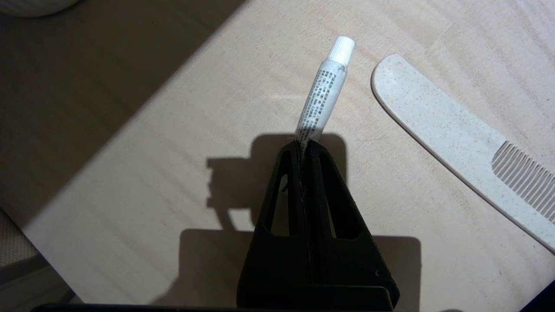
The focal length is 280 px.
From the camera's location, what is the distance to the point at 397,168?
0.12 meters

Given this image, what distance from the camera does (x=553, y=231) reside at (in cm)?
11.9

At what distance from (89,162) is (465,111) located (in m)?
0.17

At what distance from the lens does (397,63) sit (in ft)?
0.41

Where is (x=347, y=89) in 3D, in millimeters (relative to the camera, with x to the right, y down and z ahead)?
(31, -31, 125)

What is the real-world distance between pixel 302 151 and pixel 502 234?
0.10 m

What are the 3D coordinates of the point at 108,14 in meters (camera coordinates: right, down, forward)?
(-0.082, -0.069, 0.133)

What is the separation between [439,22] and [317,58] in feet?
0.19

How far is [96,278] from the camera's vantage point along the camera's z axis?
132 mm

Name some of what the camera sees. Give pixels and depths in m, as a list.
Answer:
- small white toothpaste tube (323, 93): 0.120 m
- pale speckled comb (459, 138): 0.122 m

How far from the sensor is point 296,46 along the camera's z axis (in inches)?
5.02

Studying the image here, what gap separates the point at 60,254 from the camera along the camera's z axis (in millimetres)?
133

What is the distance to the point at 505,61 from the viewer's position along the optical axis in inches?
4.84

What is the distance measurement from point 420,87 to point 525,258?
90 mm

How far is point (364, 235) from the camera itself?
0.268 ft
